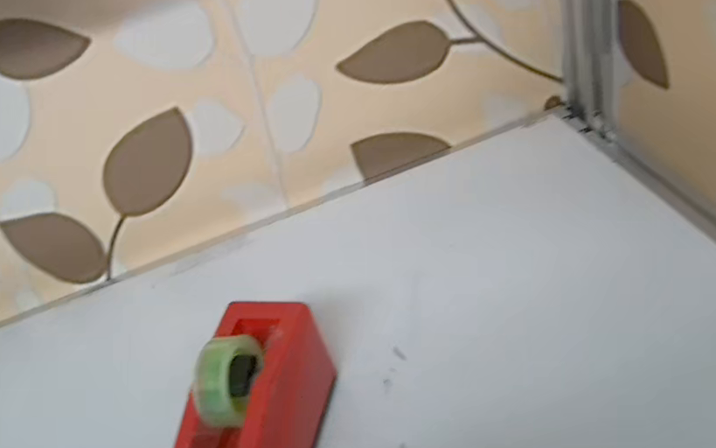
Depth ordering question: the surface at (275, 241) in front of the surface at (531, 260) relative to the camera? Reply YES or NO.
NO
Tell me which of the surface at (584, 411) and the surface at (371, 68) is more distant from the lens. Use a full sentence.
Between the surface at (584, 411) and the surface at (371, 68), the one lying at greater depth is the surface at (371, 68).
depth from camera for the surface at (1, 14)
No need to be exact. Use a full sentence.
The surface at (1, 14) has a depth from the camera of 442 mm.
